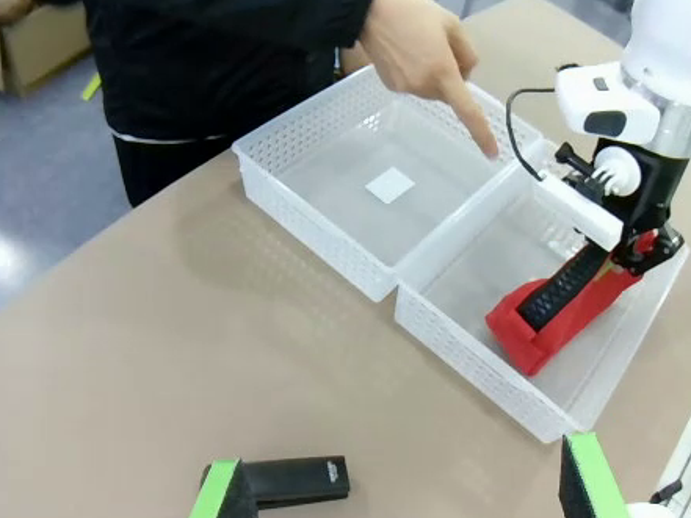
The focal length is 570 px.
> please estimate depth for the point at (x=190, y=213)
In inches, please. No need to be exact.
Approximately 23 inches
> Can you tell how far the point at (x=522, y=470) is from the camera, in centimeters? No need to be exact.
Approximately 47 centimeters
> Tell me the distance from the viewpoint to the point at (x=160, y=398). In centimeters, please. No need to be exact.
Approximately 48 centimeters
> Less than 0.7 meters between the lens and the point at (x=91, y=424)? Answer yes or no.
Yes
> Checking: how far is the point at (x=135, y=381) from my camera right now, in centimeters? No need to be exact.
Approximately 48 centimeters
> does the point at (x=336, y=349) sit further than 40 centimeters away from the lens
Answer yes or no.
Yes
